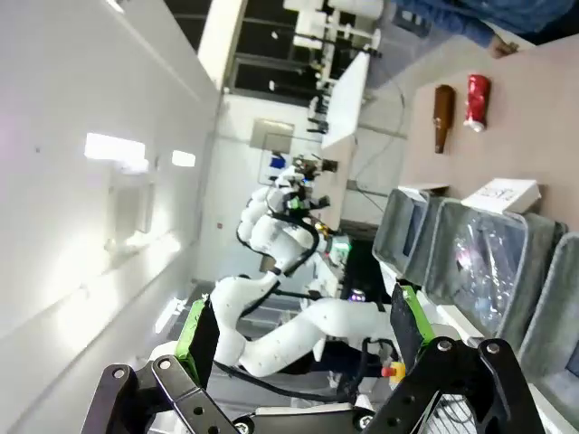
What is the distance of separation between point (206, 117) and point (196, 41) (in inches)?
54.01

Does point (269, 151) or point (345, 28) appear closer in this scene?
point (345, 28)

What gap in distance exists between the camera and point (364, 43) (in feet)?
14.541

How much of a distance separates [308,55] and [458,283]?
582.0cm

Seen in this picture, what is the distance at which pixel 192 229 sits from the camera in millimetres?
5265

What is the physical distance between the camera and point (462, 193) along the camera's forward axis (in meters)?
0.719

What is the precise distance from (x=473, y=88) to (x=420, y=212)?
15.93 inches

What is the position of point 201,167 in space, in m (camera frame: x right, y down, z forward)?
(-1.436, -0.903, 5.216)

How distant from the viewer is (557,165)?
1.353 feet

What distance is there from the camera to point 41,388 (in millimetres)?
1517

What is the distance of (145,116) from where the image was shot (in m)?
2.838

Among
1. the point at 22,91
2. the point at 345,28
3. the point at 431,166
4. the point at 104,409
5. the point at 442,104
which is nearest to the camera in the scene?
the point at 104,409

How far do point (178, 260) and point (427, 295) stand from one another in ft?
14.678

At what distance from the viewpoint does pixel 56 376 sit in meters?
1.717

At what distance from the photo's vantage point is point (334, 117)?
247.1 centimetres

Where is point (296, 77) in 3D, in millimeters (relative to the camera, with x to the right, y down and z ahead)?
(128, -2627, 5560)

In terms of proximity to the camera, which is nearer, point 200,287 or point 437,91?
point 437,91

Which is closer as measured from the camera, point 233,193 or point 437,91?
point 437,91

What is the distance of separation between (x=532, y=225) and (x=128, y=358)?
12.255 feet

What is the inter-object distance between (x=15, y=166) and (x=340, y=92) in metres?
2.241

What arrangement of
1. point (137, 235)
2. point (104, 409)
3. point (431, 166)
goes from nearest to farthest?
point (104, 409) < point (431, 166) < point (137, 235)

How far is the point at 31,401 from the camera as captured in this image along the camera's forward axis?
4.580 feet

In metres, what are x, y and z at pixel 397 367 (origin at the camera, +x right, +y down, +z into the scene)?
(0.370, 0.493, 1.010)
